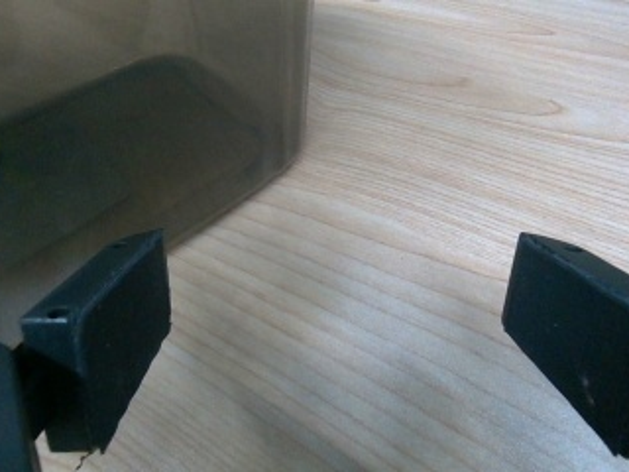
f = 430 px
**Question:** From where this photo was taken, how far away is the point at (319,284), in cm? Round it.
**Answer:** 14

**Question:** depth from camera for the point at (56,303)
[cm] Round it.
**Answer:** 6

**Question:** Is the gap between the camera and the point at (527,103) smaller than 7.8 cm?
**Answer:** no

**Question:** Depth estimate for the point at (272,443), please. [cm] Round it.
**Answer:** 11

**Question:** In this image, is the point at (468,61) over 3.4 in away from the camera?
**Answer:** yes

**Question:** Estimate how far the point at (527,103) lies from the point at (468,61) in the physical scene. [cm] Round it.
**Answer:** 4

